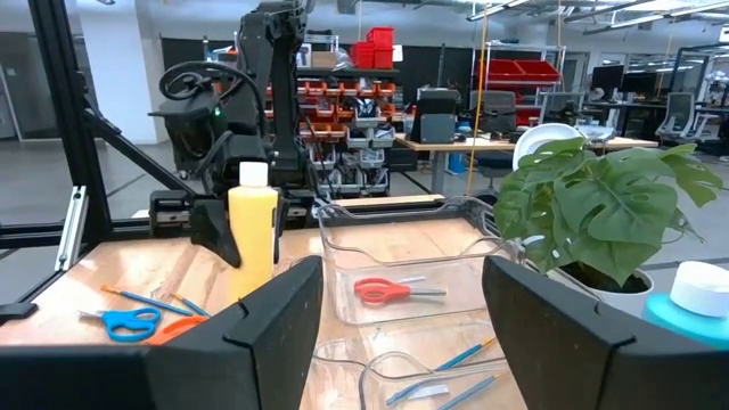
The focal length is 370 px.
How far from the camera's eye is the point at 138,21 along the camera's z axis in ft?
13.980

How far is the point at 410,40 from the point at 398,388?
5.175m

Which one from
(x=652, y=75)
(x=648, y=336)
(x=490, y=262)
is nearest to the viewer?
(x=648, y=336)

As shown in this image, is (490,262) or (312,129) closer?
(490,262)

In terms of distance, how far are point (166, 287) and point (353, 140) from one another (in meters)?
1.839

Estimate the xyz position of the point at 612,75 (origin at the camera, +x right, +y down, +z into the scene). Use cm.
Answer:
(318.7, -169.5, 473.7)

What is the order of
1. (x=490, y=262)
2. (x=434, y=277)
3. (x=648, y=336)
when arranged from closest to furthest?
(x=648, y=336), (x=490, y=262), (x=434, y=277)

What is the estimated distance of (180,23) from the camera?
171.45 inches

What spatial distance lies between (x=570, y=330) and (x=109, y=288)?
604mm

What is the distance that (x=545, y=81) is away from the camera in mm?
4570

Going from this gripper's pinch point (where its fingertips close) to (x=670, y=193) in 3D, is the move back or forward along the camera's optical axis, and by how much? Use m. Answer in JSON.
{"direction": "forward", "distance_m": 0.171}

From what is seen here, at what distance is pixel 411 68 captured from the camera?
4.993 m

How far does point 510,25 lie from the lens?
5.066 metres

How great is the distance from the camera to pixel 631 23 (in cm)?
476.8

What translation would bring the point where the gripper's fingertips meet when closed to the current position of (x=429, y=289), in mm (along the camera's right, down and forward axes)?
(79, 98, 408)

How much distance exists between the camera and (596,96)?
483.8 centimetres

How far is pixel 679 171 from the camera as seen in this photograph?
33.3 cm

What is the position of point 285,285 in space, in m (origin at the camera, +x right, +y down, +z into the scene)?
(-0.018, 0.018, 0.084)

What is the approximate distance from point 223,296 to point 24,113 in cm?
641.5

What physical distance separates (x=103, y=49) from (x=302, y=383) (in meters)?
5.516

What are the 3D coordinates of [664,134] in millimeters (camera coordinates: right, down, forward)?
(4186, -1005, 5126)

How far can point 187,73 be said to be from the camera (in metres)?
0.444

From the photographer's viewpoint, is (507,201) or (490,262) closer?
(490,262)

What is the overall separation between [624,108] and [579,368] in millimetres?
6140

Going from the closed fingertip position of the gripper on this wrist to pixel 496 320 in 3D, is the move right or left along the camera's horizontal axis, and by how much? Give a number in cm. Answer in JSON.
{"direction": "right", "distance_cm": 2.4}

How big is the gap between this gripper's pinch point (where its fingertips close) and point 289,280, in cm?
3.6

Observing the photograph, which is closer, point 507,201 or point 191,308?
point 507,201
